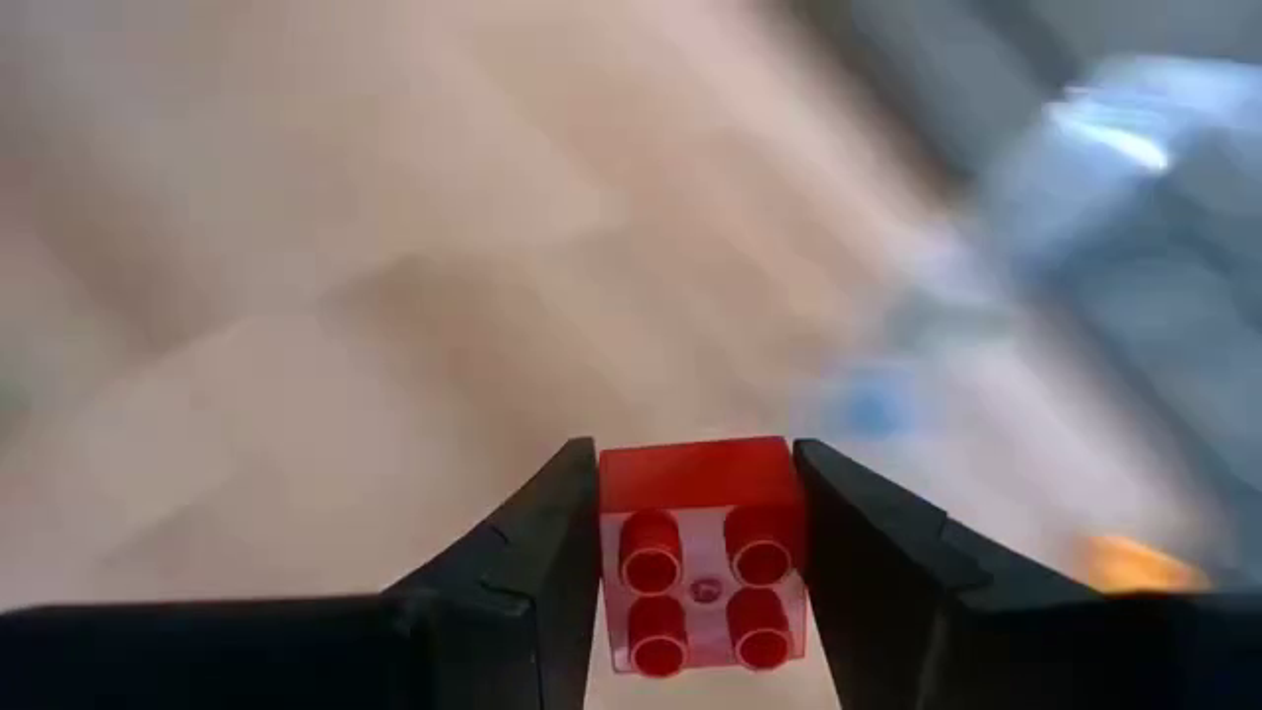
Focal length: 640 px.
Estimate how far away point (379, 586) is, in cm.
25.4
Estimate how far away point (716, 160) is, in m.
0.325
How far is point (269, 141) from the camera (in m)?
0.277
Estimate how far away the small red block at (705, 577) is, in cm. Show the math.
Physical size ~ 3.4 cm
Opposite edges: (695, 443), (712, 667)
Size in the image = sqrt((712 - 695)**2 + (667 - 443)**2) = 225 px
Depth = focal length * physical size / size in the image = 640 * 3.4 / 225 = 9.7 cm
